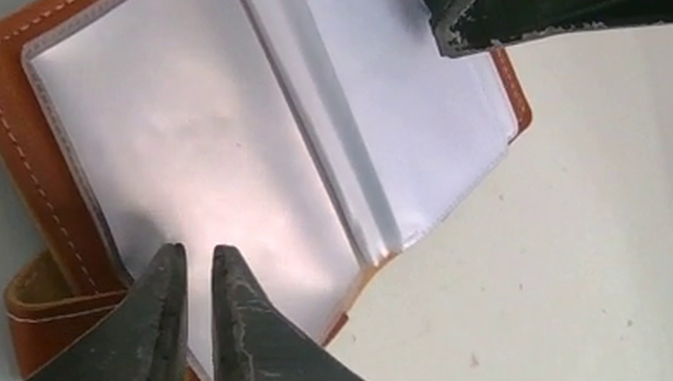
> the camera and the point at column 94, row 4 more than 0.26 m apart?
no
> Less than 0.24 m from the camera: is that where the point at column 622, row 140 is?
no
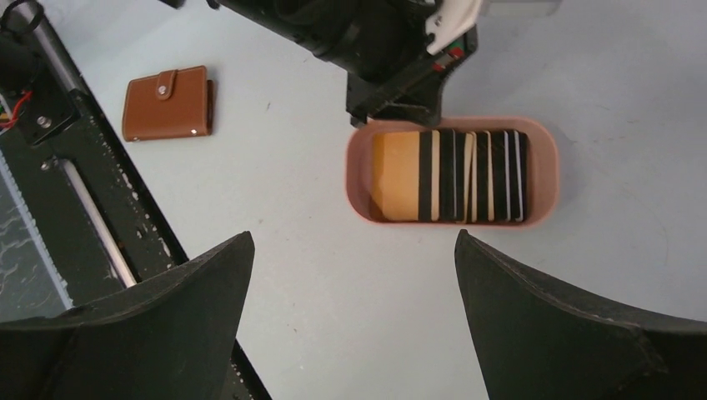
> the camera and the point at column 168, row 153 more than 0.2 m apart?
yes
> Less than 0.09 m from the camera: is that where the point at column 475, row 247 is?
no
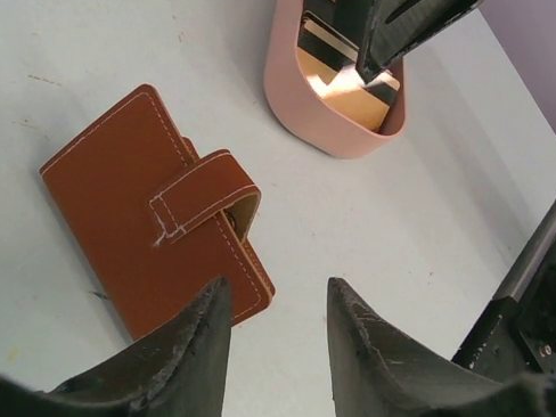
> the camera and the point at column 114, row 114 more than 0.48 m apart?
no
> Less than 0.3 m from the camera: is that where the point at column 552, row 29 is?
no
